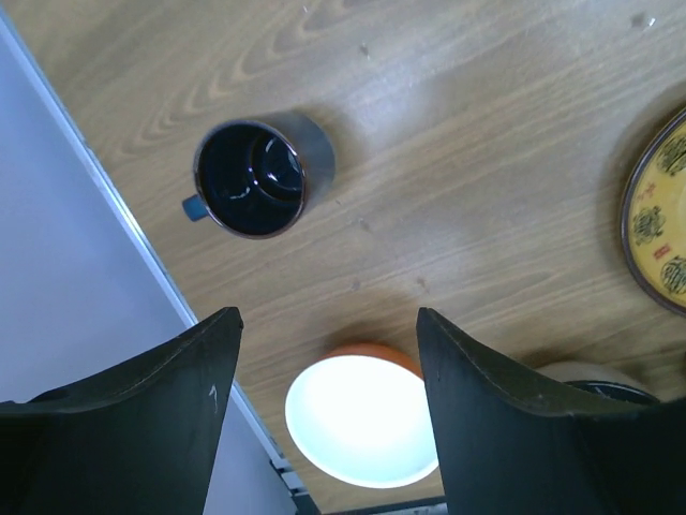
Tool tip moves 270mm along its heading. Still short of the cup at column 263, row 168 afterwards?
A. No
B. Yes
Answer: A. No
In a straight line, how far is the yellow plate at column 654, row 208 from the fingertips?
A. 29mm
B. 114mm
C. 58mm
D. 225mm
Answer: D. 225mm
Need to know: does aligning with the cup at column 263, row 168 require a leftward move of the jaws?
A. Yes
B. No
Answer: A. Yes
